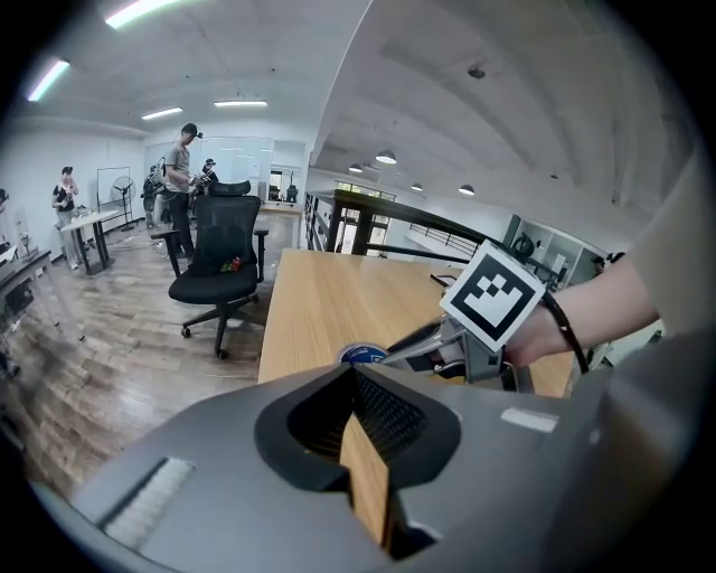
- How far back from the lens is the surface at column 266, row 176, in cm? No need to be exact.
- About 409 cm.
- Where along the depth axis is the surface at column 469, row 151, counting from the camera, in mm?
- About 3945 mm.
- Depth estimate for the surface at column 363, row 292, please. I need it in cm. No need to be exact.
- About 48 cm.
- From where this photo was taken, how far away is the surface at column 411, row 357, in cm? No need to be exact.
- About 19 cm.
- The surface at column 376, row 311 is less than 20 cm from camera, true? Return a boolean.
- False
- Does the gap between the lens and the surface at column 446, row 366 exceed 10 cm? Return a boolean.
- True
